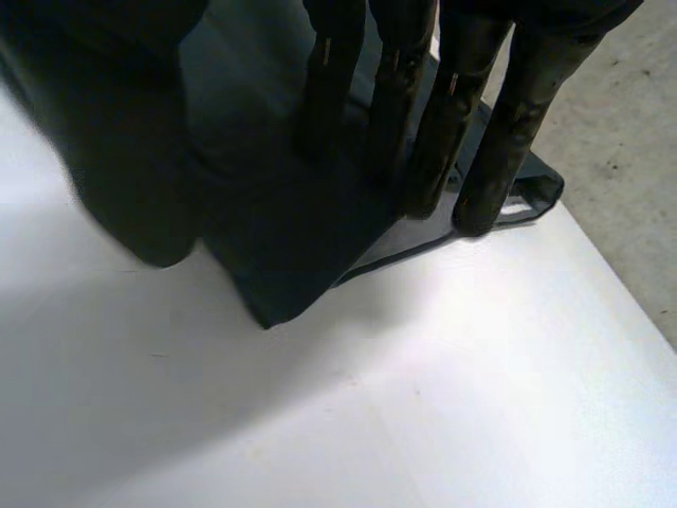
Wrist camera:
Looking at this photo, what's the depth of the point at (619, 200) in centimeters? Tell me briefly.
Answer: Estimated at 55.2 cm.
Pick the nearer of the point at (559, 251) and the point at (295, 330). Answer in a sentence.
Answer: That would be the point at (295, 330).
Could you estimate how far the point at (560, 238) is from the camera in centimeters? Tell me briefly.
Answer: 52.3 cm, roughly.
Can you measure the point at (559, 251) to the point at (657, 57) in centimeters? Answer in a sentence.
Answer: The distance is about 27.3 cm.
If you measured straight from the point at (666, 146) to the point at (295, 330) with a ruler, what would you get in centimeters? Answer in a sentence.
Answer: That's roughly 52.9 cm.
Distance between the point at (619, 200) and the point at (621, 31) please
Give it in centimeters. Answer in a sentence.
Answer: The distance is about 21.8 cm.
